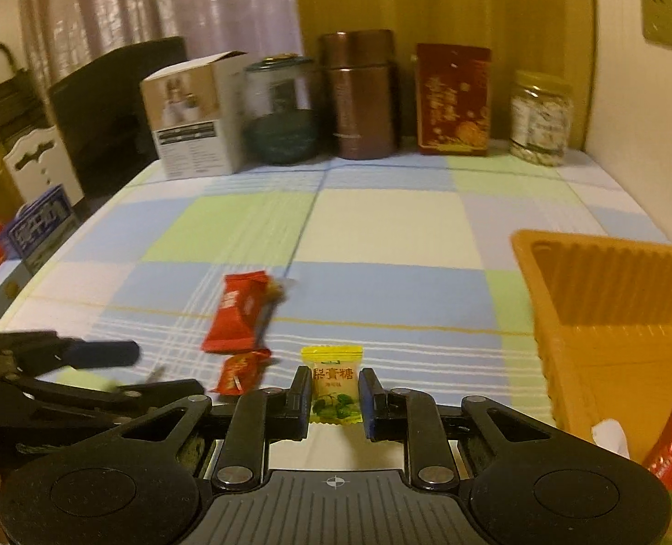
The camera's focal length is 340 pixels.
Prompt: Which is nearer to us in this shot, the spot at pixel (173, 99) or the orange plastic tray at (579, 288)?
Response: the orange plastic tray at (579, 288)

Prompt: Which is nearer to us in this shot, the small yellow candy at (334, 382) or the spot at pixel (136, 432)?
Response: the spot at pixel (136, 432)

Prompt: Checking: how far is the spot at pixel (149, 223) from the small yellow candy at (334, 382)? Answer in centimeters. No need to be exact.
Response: approximately 39 cm

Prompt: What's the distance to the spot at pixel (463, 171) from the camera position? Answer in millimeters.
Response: approximately 431 mm

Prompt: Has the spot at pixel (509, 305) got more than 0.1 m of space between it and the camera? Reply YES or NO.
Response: YES

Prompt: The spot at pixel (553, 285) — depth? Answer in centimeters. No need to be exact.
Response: approximately 20 cm

